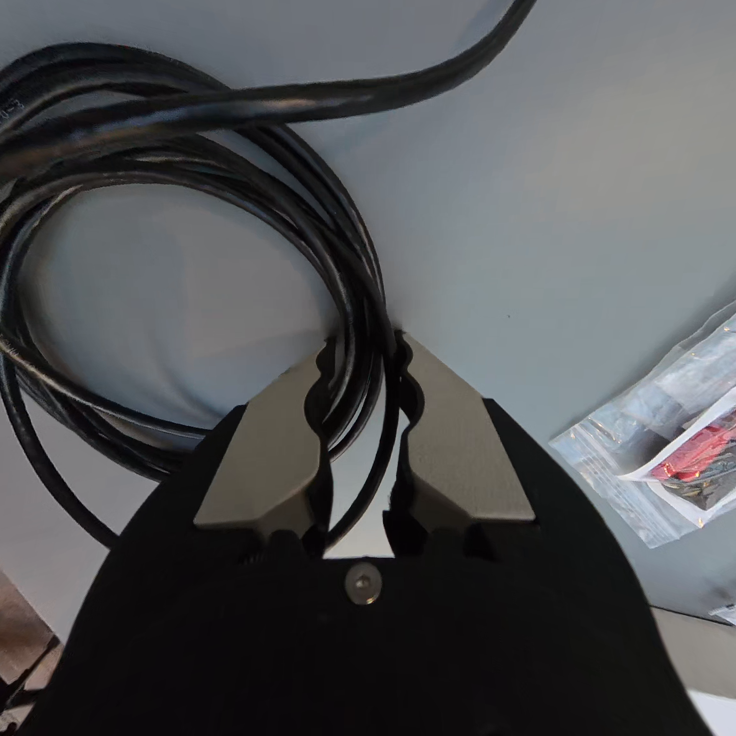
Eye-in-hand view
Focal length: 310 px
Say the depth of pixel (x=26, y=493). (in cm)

20.2

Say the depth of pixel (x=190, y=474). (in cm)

7.3

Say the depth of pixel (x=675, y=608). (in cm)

24.9

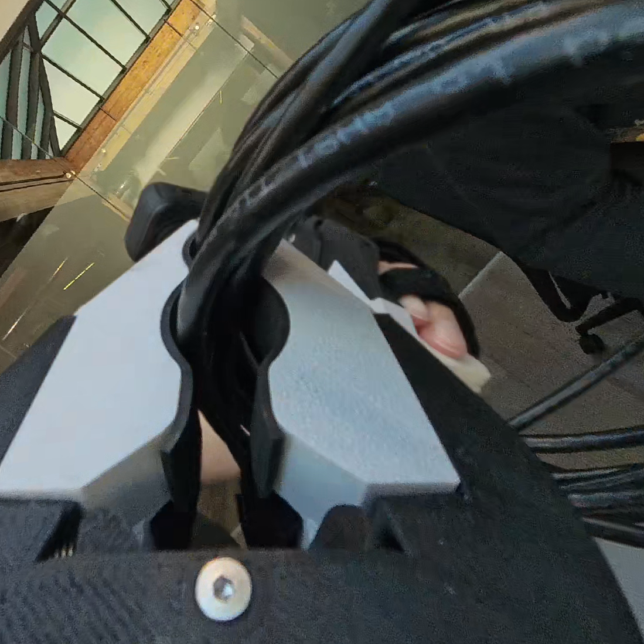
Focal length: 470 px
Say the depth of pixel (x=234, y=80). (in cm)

198.3

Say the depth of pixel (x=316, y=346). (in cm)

9.0

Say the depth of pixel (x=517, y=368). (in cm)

203.3

